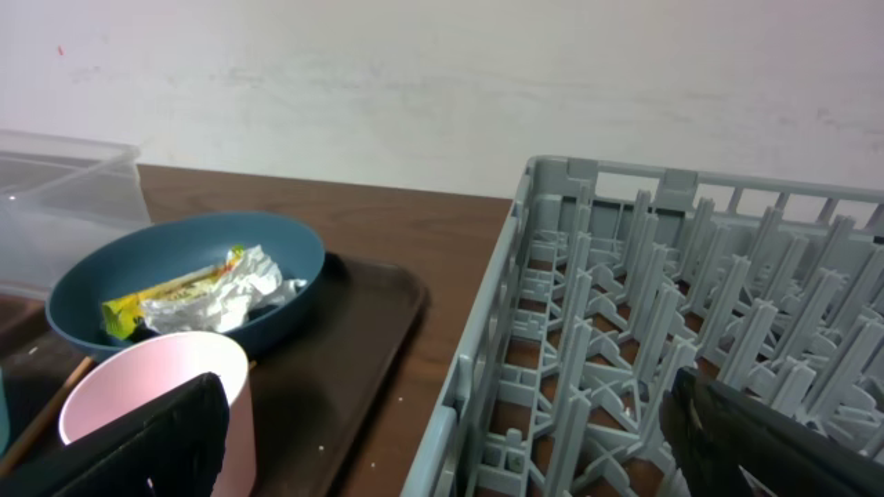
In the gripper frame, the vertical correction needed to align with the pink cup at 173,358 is 0.080 m down.
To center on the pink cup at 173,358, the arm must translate left.
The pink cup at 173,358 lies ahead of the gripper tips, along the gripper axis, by 0.116 m.
